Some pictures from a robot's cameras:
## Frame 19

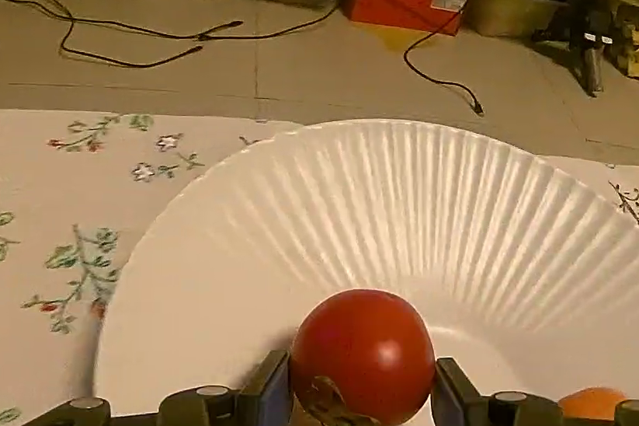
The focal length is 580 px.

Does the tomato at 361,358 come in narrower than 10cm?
Yes.
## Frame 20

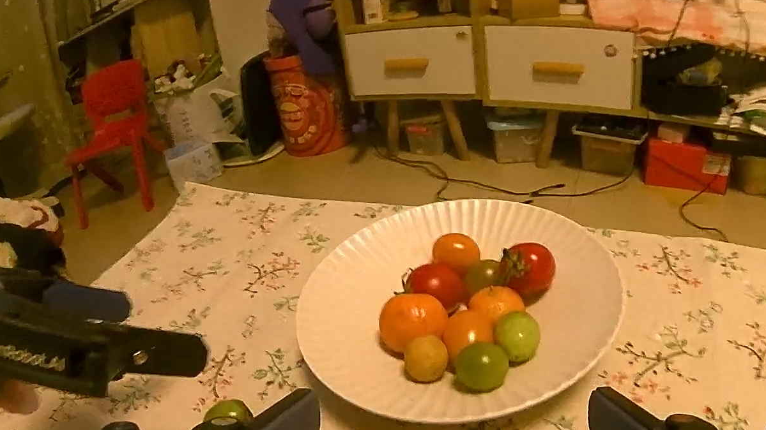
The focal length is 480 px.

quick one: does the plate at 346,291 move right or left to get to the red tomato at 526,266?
Right.
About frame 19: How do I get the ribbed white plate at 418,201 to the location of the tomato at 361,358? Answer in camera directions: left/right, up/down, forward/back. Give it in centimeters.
Left: 2.2cm, down: 4.2cm, back: 8.6cm.
